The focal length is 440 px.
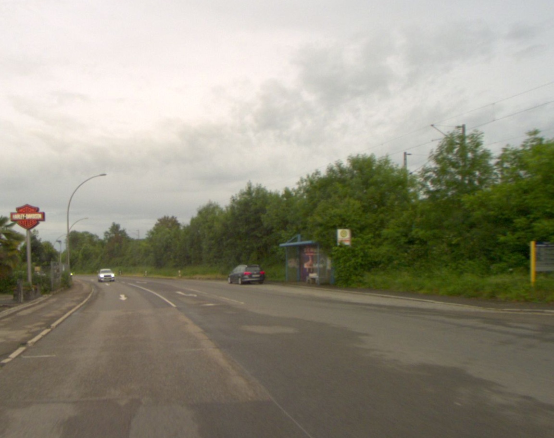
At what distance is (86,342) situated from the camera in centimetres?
911

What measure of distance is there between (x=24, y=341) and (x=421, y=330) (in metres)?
9.14

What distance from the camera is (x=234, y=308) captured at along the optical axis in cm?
1600

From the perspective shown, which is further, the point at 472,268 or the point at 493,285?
the point at 472,268

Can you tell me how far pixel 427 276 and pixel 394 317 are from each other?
449 inches

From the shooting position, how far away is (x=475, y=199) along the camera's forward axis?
822 inches

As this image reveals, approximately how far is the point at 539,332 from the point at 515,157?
12.1 m

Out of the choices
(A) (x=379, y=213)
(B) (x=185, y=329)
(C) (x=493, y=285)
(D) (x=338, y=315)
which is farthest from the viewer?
(A) (x=379, y=213)

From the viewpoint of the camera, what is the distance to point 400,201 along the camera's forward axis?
99.2 feet

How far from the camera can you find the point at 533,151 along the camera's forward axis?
66.9 ft

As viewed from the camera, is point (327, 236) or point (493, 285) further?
point (327, 236)

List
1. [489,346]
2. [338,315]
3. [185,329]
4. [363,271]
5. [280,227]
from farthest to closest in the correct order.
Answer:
1. [280,227]
2. [363,271]
3. [338,315]
4. [185,329]
5. [489,346]

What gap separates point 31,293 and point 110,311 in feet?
21.7

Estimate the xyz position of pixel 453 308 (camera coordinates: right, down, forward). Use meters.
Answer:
(5.40, 3.05, 16.39)

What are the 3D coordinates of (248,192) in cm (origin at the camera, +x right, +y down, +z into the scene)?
(-335, -258, 4487)

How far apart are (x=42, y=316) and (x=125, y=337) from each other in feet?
19.6

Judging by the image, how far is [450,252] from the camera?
2425cm

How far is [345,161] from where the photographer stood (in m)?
33.5

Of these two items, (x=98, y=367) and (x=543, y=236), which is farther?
(x=543, y=236)

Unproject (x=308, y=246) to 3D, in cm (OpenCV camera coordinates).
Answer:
(180, 207, 3326)

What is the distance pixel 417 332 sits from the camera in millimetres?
10632

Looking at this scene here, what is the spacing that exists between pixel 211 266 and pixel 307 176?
18139mm

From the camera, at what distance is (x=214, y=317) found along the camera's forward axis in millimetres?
13412
